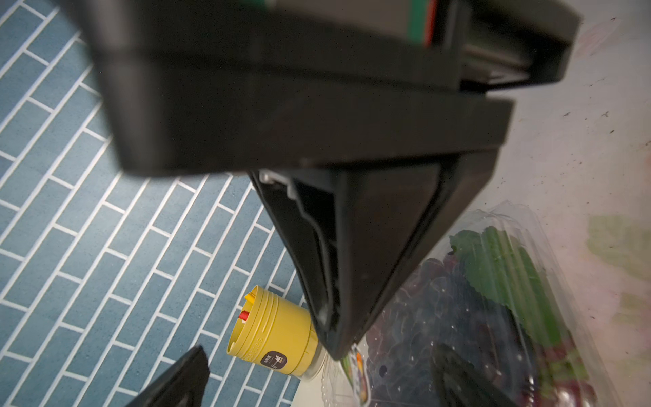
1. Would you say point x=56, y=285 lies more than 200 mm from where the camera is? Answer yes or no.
yes
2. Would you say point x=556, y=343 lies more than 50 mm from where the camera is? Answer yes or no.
yes
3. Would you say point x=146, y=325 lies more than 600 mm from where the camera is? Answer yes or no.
no
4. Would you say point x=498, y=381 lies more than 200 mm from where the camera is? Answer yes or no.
no
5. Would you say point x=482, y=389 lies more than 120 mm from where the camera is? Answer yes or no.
no
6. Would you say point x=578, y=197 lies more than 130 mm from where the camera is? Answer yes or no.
yes
